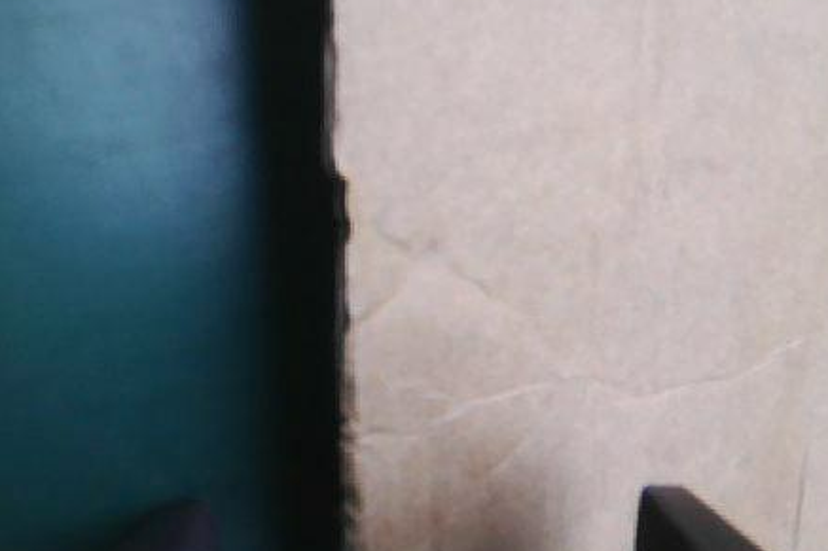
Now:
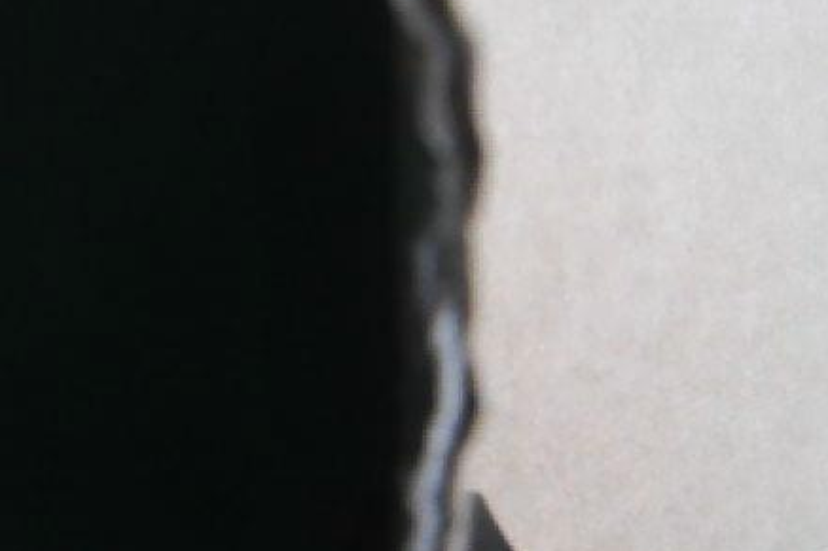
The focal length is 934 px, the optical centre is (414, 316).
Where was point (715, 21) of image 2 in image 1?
out of view
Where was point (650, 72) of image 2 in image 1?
out of view
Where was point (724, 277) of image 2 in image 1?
out of view
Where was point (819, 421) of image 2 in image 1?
out of view
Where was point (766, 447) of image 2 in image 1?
out of view
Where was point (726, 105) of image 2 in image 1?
out of view
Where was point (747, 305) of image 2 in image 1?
out of view
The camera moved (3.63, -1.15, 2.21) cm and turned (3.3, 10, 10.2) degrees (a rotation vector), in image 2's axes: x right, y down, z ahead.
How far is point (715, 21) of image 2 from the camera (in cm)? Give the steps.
Same point in image 1: out of view, so can't triangulate
Estimated depth ~ 18.4 cm
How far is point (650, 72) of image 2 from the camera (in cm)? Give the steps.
Same point in image 1: out of view, so can't triangulate
Estimated depth ~ 17.4 cm
